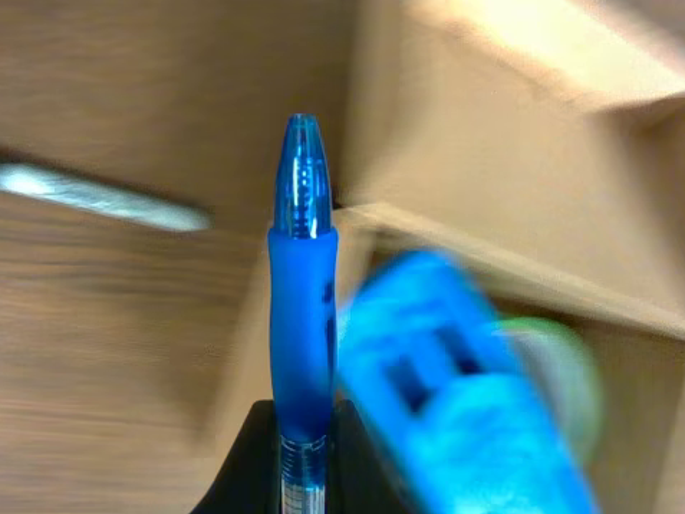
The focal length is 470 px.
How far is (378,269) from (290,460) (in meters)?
0.097

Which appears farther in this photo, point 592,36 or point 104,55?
point 592,36

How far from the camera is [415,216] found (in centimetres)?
16.6

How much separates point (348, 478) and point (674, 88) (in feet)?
0.970

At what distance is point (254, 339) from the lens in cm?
24.6

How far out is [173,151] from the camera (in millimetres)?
228

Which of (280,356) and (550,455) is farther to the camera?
(550,455)

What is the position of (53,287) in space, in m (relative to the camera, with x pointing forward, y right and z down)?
(0.210, -0.136, 0.015)

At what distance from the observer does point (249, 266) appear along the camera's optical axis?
0.244m

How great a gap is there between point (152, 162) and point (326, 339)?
7.16 inches

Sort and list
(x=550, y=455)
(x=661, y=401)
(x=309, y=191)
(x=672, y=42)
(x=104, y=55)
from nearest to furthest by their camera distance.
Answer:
1. (x=309, y=191)
2. (x=550, y=455)
3. (x=104, y=55)
4. (x=661, y=401)
5. (x=672, y=42)

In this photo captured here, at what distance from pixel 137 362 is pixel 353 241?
5.41 inches

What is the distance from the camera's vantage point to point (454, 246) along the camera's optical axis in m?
0.171

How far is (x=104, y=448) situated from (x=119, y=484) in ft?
0.067

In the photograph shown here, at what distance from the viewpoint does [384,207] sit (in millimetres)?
160

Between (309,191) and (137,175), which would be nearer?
(309,191)

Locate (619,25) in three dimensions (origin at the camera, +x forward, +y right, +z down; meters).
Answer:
(0.235, 0.134, -0.113)

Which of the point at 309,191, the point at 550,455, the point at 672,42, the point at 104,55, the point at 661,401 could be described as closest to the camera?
the point at 309,191

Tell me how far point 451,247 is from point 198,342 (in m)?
0.138

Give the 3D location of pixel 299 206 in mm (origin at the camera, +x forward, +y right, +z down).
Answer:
(70, -7, -8)

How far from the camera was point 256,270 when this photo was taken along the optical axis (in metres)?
0.246

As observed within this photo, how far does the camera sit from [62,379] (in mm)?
212

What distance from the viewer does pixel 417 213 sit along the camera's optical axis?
0.166 m
